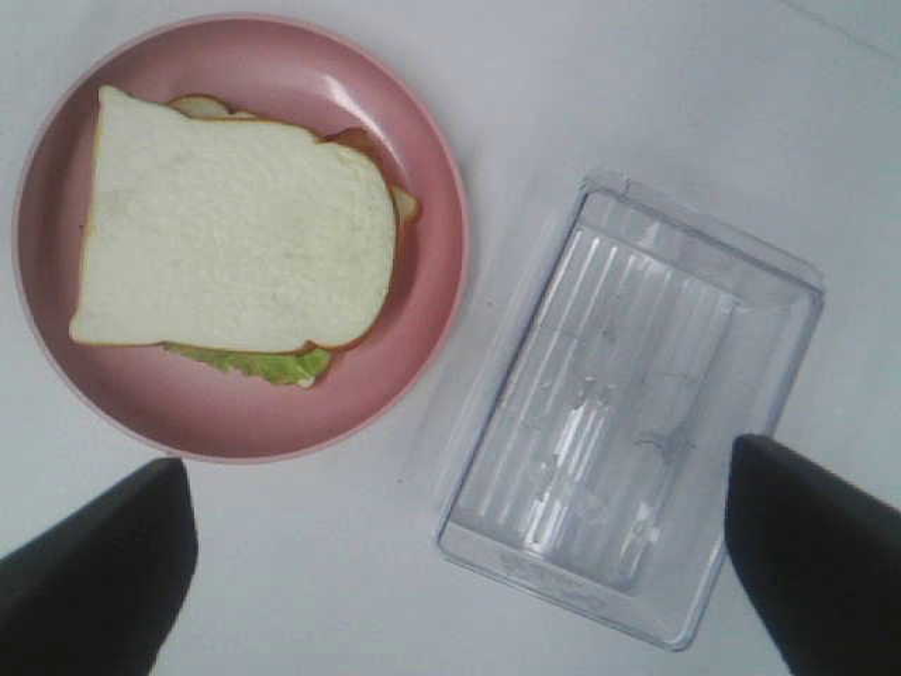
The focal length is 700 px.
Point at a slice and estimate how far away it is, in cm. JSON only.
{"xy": [240, 235], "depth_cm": 31.4}
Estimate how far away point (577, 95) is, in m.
0.384
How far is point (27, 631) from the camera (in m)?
0.076
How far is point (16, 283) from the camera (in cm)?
31.4
